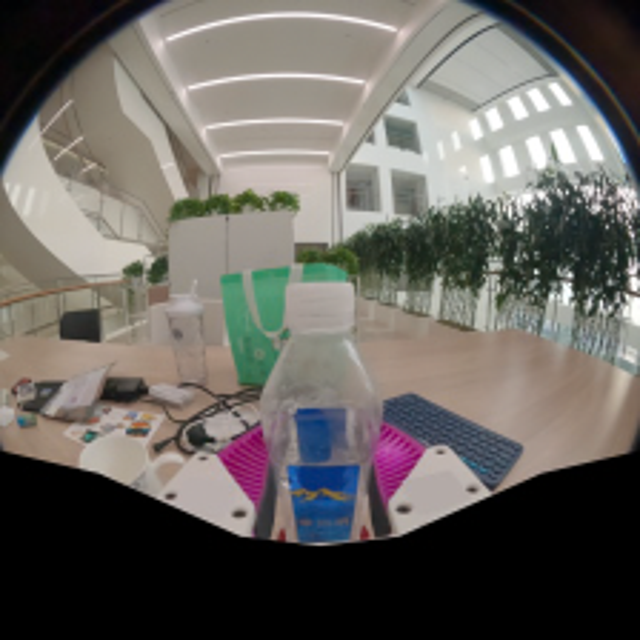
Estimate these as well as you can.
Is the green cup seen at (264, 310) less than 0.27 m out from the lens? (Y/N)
N
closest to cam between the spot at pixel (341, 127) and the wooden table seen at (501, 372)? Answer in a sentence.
The wooden table seen at (501, 372) is closest.
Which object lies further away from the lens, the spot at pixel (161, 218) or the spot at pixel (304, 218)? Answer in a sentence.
That would be the spot at pixel (304, 218).
